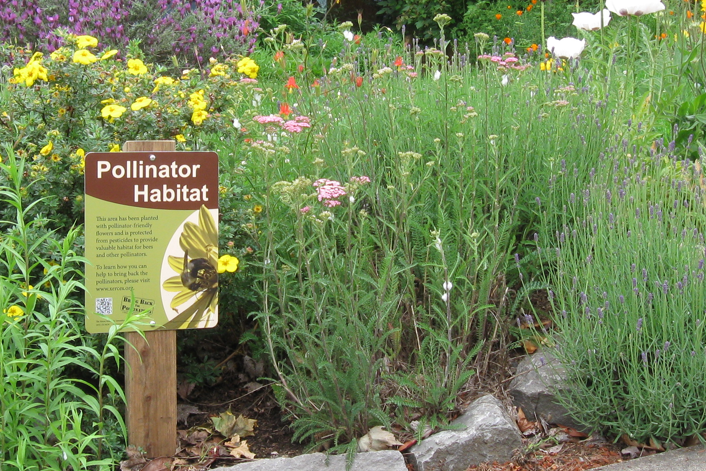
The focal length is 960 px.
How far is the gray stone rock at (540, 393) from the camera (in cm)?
298.2
